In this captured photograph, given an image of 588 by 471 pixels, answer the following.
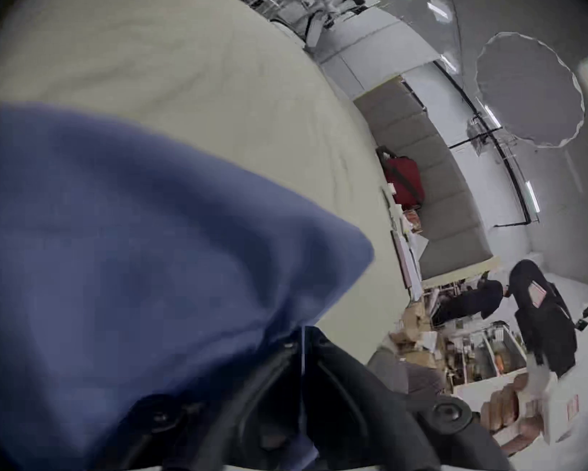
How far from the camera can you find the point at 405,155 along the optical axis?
857 mm

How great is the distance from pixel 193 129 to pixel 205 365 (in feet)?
0.492

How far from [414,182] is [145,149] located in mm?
898

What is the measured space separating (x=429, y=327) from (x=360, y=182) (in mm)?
2216

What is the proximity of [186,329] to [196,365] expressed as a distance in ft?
0.064

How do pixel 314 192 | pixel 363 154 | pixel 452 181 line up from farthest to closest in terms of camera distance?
pixel 452 181
pixel 363 154
pixel 314 192

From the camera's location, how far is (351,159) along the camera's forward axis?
17.38 inches

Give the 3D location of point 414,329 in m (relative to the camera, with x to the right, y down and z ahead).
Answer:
(1.132, 0.884, 1.582)

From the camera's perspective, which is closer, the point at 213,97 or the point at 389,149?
the point at 213,97

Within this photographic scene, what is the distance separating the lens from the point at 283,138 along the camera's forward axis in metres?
0.221

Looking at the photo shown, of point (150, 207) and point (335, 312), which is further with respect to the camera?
point (335, 312)

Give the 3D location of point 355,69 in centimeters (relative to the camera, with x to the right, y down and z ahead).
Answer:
(82.6, -232.7, 217.2)

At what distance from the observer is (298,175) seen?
21.8cm

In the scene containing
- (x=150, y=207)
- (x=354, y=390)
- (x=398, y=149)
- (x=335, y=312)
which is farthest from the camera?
(x=398, y=149)

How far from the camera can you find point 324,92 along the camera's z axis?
55.4 cm

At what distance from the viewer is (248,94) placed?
0.198m

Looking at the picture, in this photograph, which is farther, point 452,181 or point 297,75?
point 452,181

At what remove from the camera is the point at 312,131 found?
306 mm

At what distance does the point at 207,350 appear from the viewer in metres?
0.090

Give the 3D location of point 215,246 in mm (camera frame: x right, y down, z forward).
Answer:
(-45, 6, 112)

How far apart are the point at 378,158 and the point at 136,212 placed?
944 millimetres

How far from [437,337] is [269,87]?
2.970 meters

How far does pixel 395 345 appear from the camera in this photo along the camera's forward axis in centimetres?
170.4
